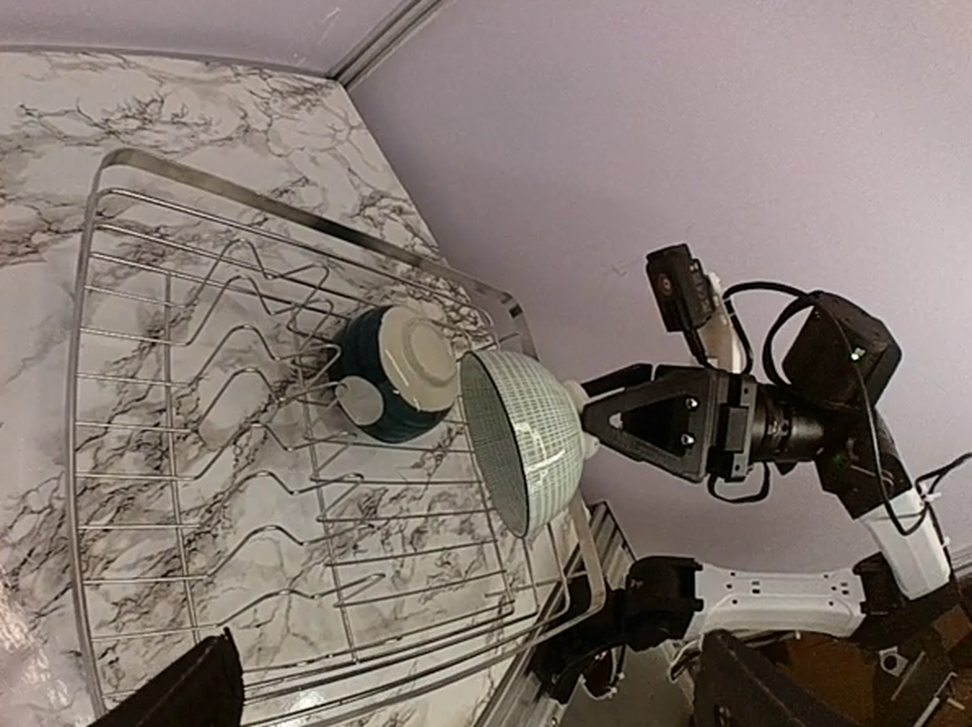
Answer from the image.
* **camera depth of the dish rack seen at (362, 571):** 40.2cm
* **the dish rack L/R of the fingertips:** left
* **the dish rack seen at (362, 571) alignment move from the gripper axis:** 7.8cm left, 21.0cm down
